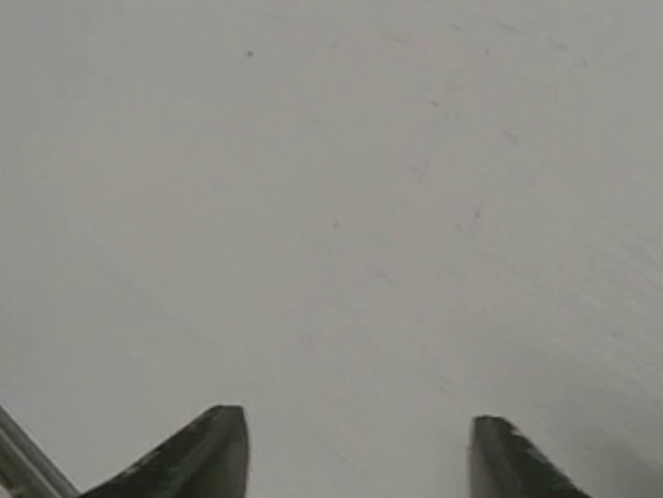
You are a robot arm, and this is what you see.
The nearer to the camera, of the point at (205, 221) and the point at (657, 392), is the point at (657, 392).
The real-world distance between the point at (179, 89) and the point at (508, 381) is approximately 15 centimetres.
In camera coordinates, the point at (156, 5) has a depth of 32 centimetres.
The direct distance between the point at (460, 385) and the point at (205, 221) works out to 11 centimetres.
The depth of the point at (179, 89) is 31 centimetres.
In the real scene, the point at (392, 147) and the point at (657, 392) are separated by 10 centimetres, point to point.
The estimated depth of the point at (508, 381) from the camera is 22 centimetres.
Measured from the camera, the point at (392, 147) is 25 centimetres away.
